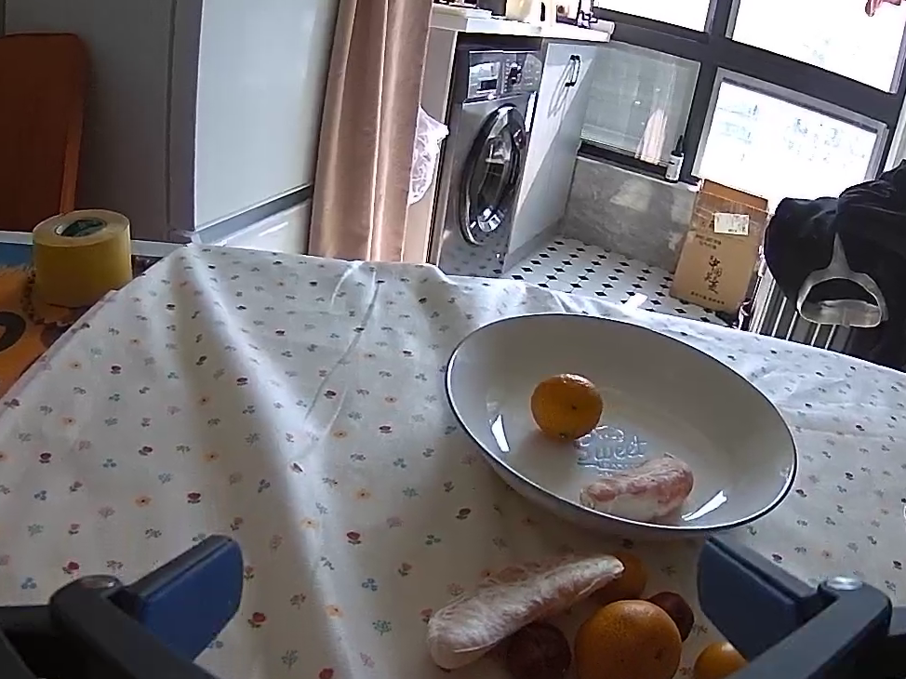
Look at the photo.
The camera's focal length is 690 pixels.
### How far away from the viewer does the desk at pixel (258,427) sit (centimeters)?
35.0 cm

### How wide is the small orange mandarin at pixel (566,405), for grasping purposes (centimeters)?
4.1 cm

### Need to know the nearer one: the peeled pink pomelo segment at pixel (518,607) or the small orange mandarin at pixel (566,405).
The peeled pink pomelo segment

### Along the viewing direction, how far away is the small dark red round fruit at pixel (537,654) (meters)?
0.257 m

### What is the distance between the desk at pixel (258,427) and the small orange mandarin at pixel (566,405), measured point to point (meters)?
0.168 m

